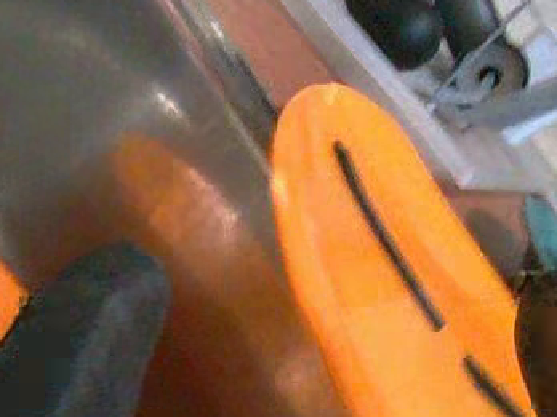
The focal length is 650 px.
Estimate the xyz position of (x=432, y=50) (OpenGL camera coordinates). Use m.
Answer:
(0.094, 0.097, -0.398)

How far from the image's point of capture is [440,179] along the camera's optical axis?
0.392 meters

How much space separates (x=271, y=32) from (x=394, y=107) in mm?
85

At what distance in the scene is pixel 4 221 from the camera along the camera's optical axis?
301 mm

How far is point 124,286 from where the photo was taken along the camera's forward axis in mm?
85

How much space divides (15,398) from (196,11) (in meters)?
0.239

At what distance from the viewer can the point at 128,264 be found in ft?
0.303

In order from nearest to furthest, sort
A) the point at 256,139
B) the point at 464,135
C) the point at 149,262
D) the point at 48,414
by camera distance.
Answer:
the point at 48,414 < the point at 149,262 < the point at 256,139 < the point at 464,135

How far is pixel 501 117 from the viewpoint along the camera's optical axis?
25.06 inches

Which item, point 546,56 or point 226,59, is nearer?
point 226,59

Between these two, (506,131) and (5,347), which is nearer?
(5,347)

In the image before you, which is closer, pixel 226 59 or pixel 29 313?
pixel 29 313

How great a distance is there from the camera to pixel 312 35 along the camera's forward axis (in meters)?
0.391

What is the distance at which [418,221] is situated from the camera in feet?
0.961

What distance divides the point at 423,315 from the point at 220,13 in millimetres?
180

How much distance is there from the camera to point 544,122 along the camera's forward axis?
0.638 metres

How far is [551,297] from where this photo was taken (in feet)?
0.301

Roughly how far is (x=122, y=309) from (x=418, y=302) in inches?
7.13

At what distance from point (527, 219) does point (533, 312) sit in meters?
0.310

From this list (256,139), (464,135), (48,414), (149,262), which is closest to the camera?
(48,414)

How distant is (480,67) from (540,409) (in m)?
0.483

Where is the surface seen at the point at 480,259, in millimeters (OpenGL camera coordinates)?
(96, -25, -307)

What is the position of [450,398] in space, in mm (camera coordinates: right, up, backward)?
(58, -64, -215)
